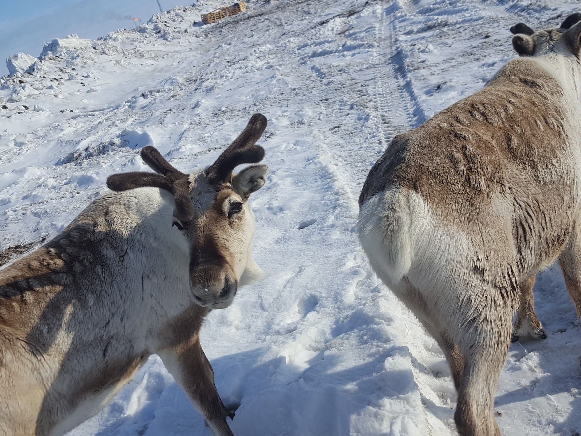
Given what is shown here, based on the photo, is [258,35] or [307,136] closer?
[307,136]

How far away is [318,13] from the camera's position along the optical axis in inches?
944

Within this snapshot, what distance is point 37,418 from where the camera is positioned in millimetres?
2770

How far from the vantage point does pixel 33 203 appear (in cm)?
1004

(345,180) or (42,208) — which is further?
(42,208)

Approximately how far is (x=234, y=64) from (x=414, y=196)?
18159 mm

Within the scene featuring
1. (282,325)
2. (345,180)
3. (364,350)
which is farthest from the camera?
(345,180)

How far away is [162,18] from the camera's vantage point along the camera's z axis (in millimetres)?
43971

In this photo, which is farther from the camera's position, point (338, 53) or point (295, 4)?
point (295, 4)

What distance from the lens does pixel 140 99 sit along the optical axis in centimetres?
1775

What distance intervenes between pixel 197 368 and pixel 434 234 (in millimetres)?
2179

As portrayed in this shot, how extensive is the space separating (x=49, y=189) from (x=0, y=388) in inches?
365

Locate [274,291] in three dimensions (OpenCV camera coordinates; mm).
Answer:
(-190, 874, 4942)

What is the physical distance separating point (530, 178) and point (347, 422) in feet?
6.61

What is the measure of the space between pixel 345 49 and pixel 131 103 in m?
8.94

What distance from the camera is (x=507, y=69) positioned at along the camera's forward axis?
3.62 m

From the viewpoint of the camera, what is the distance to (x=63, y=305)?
3010 mm

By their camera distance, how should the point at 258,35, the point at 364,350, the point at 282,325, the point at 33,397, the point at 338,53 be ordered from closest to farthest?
the point at 33,397 < the point at 364,350 < the point at 282,325 < the point at 338,53 < the point at 258,35

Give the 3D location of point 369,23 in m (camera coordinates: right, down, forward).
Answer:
(3.32, -8.15, 17.57)

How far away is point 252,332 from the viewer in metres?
4.44

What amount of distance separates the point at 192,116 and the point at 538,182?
12.0m

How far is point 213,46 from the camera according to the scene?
2621cm

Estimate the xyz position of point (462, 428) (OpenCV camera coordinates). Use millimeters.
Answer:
(932, 1139, 2199)
